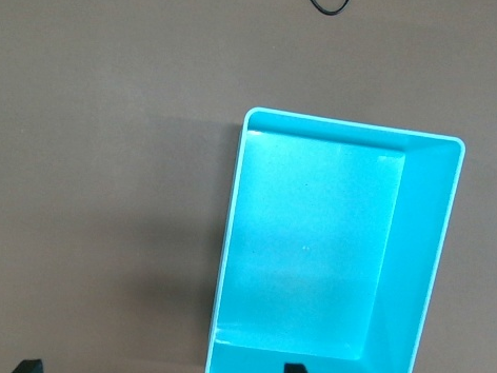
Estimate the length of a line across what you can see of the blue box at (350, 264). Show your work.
Actual size ≈ 24.7 cm
Endpoints: (224, 245), (434, 278)
Size in pixels = √((434 - 224)² + (278 - 245)²) = 213 px
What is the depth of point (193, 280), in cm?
55.1
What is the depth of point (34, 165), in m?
0.527
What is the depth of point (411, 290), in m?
0.474
